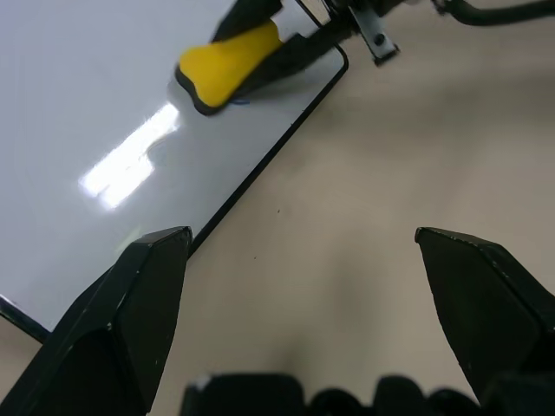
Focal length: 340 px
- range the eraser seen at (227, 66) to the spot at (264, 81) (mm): 23
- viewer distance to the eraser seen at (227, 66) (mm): 202
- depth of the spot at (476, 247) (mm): 77
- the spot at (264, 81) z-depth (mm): 207
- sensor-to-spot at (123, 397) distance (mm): 66
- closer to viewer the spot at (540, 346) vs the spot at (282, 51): spot at (540, 346)
